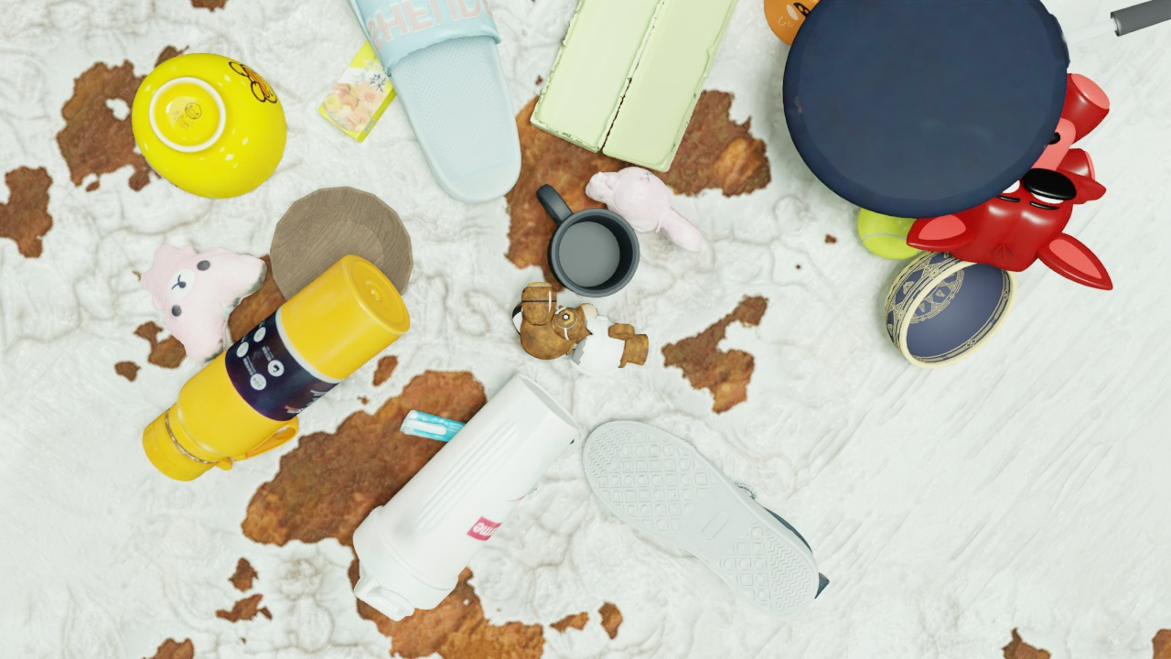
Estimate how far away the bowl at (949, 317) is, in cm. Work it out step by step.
Edges: (884, 309), (1010, 309)
Actual size across the view ≈ 11.0 cm
Apparent size = 1010 − 884 = 126 px
Focal length ≈ 840 px
Distance = focal length × actual size / apparent size = 840 × 11.0 / 126 = 73.3 cm
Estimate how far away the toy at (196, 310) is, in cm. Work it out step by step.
Edges: (252, 255), (191, 359)
Actual size across the view ≈ 10.0 cm
Apparent size = √((252 − 191)² + (359 − 255)²) = 121 px
Distance = focal length × actual size / apparent size = 840 × 10.0 / 121 = 69.4 cm
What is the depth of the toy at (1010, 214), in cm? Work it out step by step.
Edges: (1073, 73), (1073, 281)
Actual size across the view ≈ 16.7 cm
Apparent size = 281 − 73 = 208 px
Distance = focal length × actual size / apparent size = 840 × 16.7 / 208 = 67.4 cm
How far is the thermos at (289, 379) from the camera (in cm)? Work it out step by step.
Edges: (160, 471), (392, 282)
Actual size across the view ≈ 24.1 cm
Apparent size = √((392 − 160)² + (471 − 282)²) = 299 px
Distance = focal length × actual size / apparent size = 840 × 24.1 / 299 = 67.7 cm
